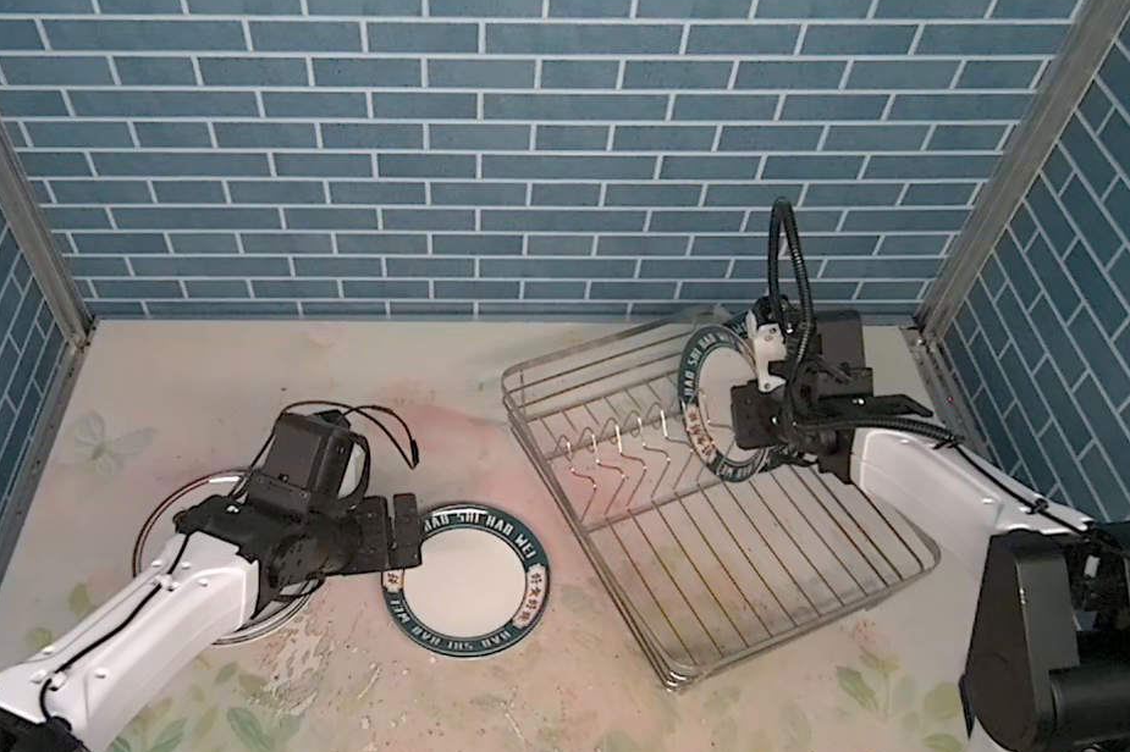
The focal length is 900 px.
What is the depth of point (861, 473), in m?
0.686
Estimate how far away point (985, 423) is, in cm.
117.5
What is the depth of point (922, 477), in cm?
61.4
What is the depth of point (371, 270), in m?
1.212
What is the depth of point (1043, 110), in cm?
100.4
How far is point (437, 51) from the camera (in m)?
0.967
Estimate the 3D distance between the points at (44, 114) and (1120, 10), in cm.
115.3
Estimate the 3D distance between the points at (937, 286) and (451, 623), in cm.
81.4
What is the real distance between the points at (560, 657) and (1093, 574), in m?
0.506
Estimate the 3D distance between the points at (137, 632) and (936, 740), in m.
0.772
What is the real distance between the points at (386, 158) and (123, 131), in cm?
30.4
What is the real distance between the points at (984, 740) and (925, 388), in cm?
74.3
